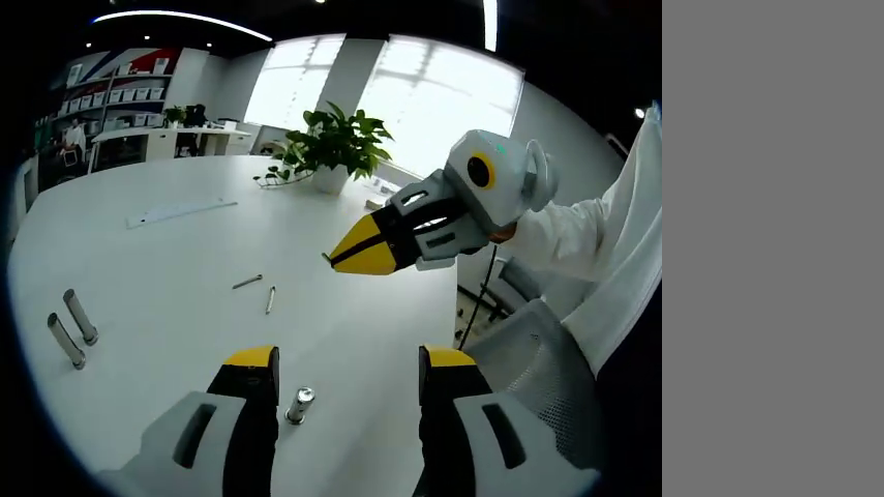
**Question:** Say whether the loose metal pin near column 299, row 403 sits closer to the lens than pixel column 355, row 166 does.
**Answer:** yes

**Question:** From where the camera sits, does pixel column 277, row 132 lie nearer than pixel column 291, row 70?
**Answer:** yes

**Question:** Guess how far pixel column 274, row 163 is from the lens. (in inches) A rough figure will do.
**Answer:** 42 inches

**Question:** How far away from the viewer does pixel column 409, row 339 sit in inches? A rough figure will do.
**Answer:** 12 inches

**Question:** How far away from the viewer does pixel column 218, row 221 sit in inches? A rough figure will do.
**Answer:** 16 inches

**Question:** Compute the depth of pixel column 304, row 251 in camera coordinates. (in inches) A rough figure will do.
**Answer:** 16 inches

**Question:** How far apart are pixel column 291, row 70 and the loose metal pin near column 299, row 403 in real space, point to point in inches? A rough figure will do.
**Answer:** 159 inches

